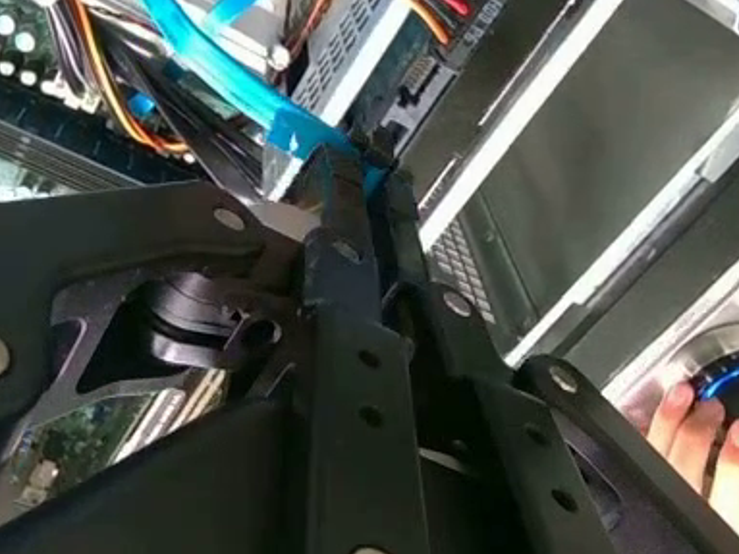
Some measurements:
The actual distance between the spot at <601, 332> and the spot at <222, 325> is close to 5.2 in.
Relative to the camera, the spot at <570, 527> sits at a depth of 3.3 in.
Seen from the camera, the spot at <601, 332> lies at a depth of 8.3 in.
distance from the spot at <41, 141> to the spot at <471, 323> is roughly 9.1 in
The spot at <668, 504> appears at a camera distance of 4.1 in.
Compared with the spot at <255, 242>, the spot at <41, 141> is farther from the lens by 7.2 in.
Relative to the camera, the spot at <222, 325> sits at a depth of 4.2 in.
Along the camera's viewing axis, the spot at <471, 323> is 4.9 in out.
